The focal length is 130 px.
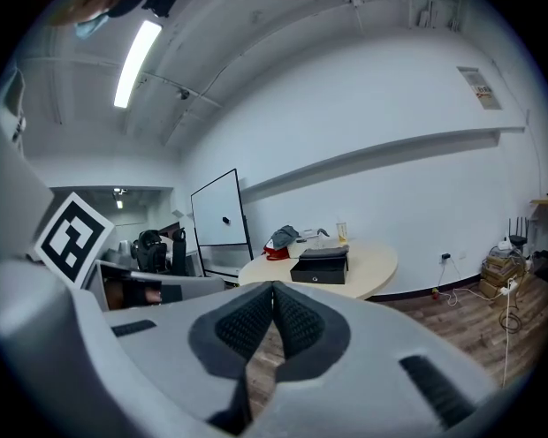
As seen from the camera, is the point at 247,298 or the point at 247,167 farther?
the point at 247,167

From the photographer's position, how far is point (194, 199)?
79.09 inches

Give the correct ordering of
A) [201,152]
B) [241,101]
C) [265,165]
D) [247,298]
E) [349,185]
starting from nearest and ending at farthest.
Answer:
[247,298] → [349,185] → [265,165] → [241,101] → [201,152]

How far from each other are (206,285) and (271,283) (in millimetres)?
78

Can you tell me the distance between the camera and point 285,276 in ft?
2.090

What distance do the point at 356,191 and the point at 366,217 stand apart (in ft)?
0.829

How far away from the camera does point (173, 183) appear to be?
252.9 centimetres

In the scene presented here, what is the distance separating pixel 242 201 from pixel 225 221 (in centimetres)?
39.4

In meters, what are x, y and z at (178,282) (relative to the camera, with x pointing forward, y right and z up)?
(0.109, -0.095, -0.063)

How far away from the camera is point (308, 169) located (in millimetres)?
1272

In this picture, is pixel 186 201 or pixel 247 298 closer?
pixel 247 298

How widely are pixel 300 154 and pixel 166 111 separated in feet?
8.957

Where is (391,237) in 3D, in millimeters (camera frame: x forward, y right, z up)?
(939, 1025, -160)

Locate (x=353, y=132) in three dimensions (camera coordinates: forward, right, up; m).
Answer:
(0.919, 0.683, 0.739)

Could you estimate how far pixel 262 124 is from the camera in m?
1.396

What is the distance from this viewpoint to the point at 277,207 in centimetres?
154.3

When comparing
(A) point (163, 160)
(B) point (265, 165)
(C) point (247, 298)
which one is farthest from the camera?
(A) point (163, 160)

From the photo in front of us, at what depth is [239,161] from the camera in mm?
1618

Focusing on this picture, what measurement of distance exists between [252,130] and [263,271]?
1614 mm

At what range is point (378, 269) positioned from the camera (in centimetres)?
46.1

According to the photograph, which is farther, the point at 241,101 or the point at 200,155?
the point at 200,155

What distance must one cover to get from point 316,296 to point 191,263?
3181 millimetres

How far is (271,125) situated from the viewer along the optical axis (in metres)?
1.336
